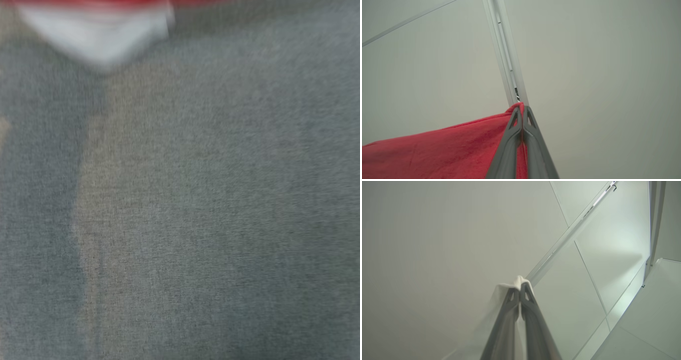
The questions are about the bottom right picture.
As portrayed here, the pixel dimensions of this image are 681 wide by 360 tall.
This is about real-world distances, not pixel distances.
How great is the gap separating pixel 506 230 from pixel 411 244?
260 millimetres

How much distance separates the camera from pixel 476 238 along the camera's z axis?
0.36m

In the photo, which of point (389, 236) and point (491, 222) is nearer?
point (389, 236)

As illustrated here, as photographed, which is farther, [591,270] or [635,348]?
[635,348]

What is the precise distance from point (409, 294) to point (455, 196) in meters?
0.29

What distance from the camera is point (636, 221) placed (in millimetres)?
763

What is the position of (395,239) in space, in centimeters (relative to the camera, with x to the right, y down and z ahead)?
(-29.2, -8.5, 26.5)

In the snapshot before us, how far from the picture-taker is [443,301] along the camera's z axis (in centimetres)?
37.8

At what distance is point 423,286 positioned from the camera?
33.3cm

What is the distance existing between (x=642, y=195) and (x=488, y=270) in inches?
41.58

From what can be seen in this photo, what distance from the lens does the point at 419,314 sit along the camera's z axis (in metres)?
0.35

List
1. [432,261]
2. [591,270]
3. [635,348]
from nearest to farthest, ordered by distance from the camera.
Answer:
1. [432,261]
2. [591,270]
3. [635,348]

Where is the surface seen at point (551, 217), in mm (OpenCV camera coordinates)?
(113, -228, 468)

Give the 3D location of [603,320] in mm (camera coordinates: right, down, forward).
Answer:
(702, 390, 1035)

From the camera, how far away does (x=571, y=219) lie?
1.690 feet

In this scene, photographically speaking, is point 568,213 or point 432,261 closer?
point 432,261

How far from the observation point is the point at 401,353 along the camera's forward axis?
1.158 feet

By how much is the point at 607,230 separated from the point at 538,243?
43.4 cm

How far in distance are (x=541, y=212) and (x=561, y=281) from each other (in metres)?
0.34

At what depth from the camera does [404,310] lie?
0.32 metres

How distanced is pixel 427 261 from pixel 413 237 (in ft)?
0.22

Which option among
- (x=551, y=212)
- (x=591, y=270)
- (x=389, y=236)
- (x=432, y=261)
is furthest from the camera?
(x=591, y=270)

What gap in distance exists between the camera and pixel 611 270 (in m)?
0.82
